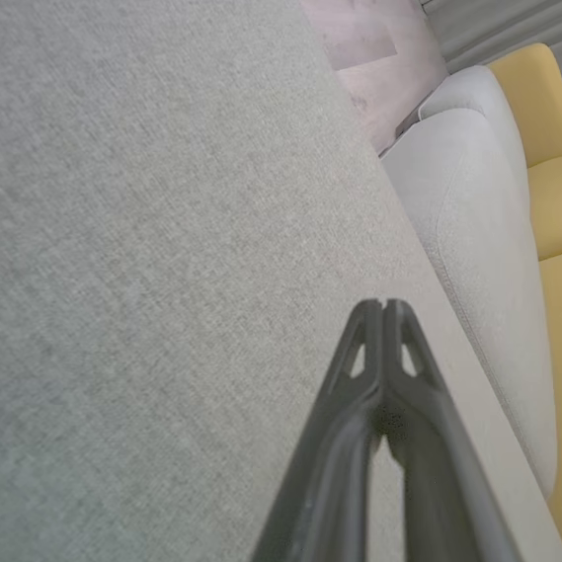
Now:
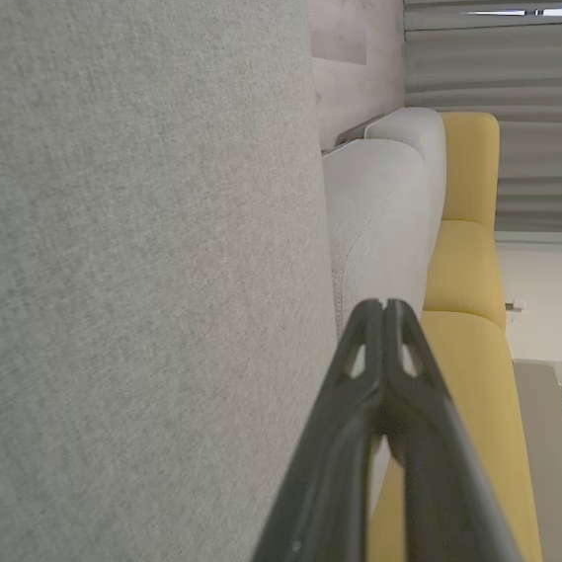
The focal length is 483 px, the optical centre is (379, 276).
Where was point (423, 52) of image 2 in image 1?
[448, 16]
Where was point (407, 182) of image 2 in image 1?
[473, 141]
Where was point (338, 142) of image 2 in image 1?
[397, 135]
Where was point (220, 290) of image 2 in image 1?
[310, 268]
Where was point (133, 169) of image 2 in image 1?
[201, 186]
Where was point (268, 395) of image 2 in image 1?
hidden
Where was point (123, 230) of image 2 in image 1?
[210, 234]
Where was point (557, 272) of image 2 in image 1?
out of view
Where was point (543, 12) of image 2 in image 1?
out of view
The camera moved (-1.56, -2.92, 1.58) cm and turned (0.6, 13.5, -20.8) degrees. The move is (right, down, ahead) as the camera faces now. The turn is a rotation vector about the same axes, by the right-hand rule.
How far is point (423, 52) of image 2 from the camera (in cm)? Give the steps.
Match in image 1: (448, 16)
Lens distortion: small
Corrected for the turn = (448, 16) rotated by (-0.6, -13.5, 20.8) degrees = (420, 49)
Shift in x = 420 − 423 = -3 px, too small to triangulate
Depth by eye ≈ 341.0 cm
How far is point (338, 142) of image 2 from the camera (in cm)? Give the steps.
Match in image 1: (397, 135)
Lens distortion: small
Corrected for the turn = (397, 135) rotated by (-0.6, -13.5, 20.8) degrees = (333, 135)
Shift in y = 135 − 142 = -7 px, too small to triangulate
Depth by eye ≈ 178.9 cm
